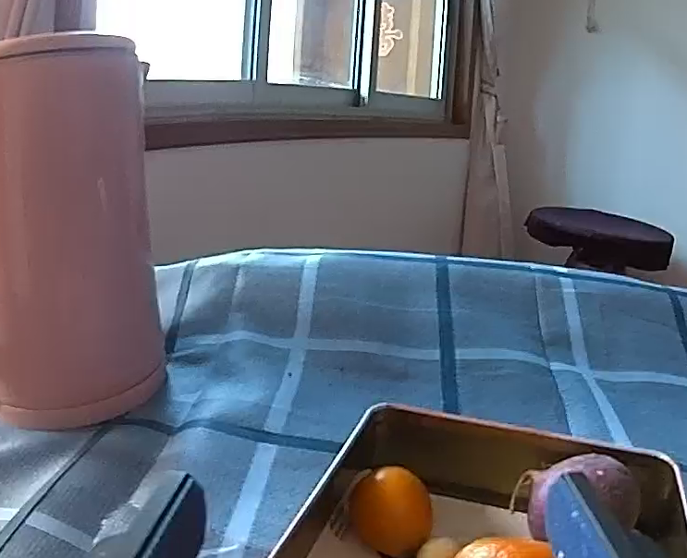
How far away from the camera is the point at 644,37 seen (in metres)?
2.082

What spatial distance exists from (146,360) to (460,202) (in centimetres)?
223.0

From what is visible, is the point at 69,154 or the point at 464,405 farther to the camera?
the point at 464,405

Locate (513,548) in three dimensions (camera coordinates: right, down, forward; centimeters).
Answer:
(5.4, 8.5, 16.0)

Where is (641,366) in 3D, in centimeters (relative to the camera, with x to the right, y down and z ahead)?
(22.2, 6.2, 37.6)

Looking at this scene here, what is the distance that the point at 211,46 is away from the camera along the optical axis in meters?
1.333

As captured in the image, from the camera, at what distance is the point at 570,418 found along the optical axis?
32.5 cm

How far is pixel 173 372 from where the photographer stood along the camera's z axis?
14.82 inches

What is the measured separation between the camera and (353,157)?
175.3 centimetres

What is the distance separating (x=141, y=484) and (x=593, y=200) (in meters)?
2.522

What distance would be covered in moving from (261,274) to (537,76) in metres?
2.395

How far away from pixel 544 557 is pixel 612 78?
2557 millimetres

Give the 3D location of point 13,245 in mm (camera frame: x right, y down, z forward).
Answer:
(-183, -22, 275)

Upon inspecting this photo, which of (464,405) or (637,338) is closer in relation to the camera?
(464,405)

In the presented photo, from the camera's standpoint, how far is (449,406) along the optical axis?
34.3 cm

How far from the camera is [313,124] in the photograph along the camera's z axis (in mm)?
1557

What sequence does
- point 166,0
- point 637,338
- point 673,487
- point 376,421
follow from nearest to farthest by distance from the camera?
point 673,487 < point 376,421 < point 637,338 < point 166,0

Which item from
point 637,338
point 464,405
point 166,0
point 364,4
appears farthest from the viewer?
point 364,4

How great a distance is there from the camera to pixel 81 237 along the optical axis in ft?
0.978

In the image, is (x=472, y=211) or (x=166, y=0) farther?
(x=472, y=211)

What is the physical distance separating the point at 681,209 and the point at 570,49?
34.69 inches

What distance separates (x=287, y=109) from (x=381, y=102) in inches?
20.02

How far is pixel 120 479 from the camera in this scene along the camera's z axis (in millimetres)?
258
